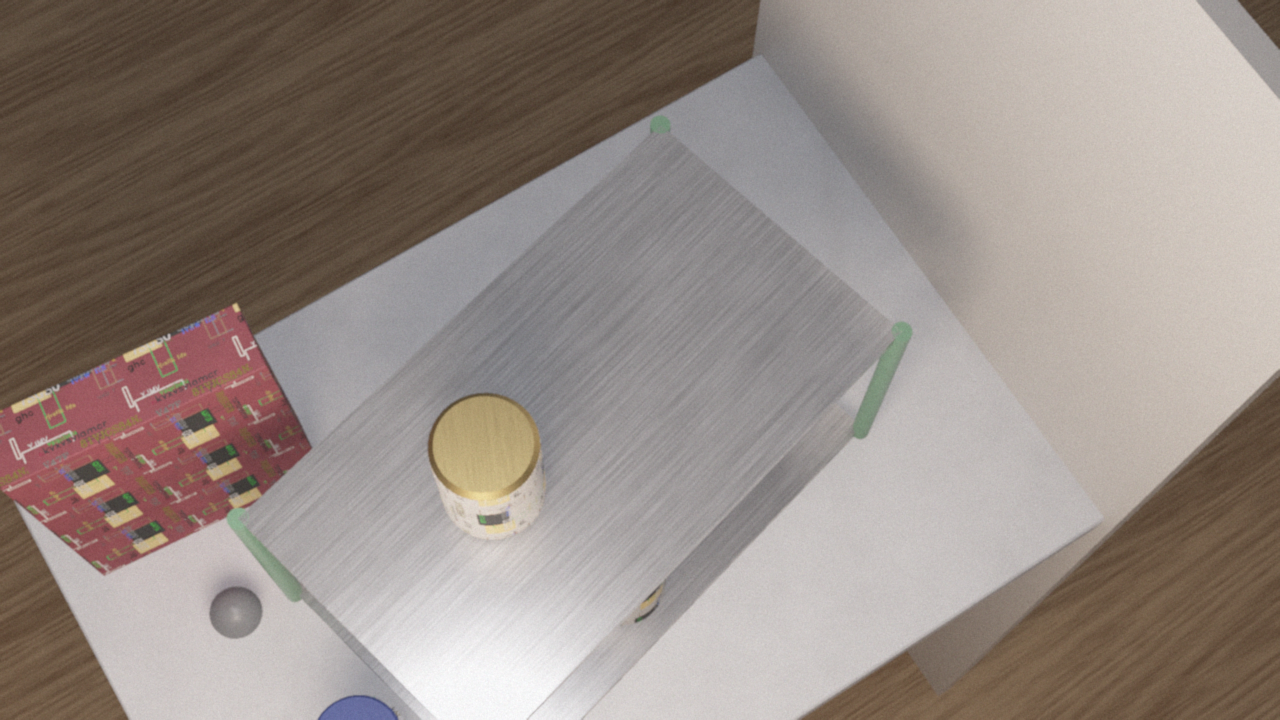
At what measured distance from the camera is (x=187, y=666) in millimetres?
1446

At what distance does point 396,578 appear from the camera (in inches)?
48.46

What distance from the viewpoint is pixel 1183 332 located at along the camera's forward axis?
1207mm

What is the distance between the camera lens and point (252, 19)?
2.64 meters

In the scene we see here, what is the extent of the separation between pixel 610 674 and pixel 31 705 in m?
1.16

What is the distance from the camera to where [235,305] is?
1.27 m

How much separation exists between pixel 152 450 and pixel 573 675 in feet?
1.27

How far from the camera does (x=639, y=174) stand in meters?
1.34

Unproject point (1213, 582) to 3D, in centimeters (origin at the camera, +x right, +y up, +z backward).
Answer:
(76.8, -29.8, -236.1)

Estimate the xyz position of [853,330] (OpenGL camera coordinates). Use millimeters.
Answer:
(157, 22, -1300)

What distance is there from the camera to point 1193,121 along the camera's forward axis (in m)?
1.06

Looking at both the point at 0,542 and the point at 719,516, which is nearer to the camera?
the point at 719,516

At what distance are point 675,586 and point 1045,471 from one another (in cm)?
33.6

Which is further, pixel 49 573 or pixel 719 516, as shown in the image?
pixel 49 573

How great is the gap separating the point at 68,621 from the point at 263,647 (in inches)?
38.66

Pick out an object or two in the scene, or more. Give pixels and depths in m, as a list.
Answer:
- box (152, 442): 1.278 m
- ball (235, 612): 1.419 m

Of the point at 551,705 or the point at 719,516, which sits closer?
the point at 719,516

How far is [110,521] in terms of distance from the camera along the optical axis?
137.1 cm
